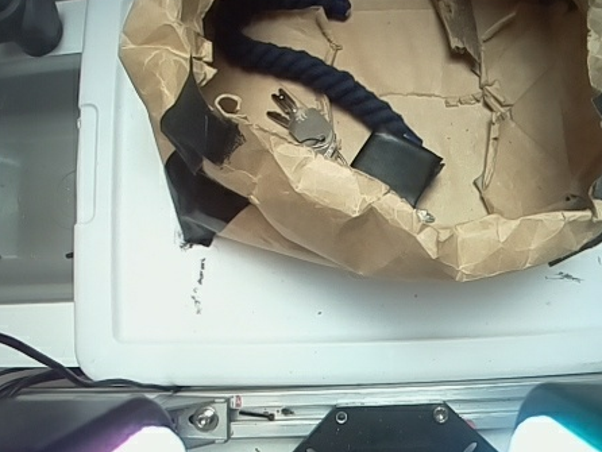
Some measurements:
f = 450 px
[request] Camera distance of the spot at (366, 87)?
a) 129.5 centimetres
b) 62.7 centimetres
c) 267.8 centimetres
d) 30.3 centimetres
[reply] d)
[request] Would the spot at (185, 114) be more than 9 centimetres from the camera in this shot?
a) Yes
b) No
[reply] a)
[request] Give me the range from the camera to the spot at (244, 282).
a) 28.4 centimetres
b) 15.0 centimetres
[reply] a)
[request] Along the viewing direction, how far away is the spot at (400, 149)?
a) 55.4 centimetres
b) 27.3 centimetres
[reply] b)
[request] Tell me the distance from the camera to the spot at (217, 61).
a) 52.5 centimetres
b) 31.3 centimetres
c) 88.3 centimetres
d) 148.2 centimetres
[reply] b)
